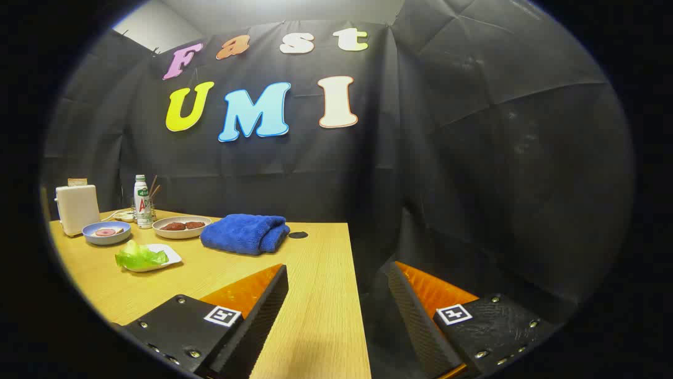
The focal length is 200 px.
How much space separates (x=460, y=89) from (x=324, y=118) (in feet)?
1.38

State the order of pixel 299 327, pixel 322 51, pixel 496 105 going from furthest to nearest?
pixel 322 51, pixel 496 105, pixel 299 327

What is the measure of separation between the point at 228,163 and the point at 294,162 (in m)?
0.22

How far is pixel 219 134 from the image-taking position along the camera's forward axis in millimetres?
550

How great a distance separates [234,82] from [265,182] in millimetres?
440

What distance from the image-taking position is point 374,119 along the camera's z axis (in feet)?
1.86

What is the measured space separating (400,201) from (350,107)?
0.36 m

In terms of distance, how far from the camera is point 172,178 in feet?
1.79

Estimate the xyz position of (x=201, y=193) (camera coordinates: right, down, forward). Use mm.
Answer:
(-454, 20, 558)

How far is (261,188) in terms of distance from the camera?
56.8 centimetres

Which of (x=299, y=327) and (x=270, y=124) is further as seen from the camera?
(x=270, y=124)

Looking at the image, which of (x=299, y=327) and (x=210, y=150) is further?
(x=210, y=150)

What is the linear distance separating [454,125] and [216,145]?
0.73m

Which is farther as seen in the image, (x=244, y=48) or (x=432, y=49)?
(x=244, y=48)

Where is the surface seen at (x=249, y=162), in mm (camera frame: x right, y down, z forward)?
(-264, -92, 561)

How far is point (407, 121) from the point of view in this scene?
1.782 feet

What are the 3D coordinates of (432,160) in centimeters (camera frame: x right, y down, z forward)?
(27.6, -9.4, 52.5)

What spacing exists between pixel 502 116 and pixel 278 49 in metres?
0.75

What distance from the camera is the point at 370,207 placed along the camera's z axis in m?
0.60

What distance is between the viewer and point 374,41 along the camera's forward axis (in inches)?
15.98

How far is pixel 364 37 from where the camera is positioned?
42.1 cm

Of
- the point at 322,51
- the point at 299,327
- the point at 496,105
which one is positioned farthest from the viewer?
the point at 322,51

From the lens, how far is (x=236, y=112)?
0.54 meters
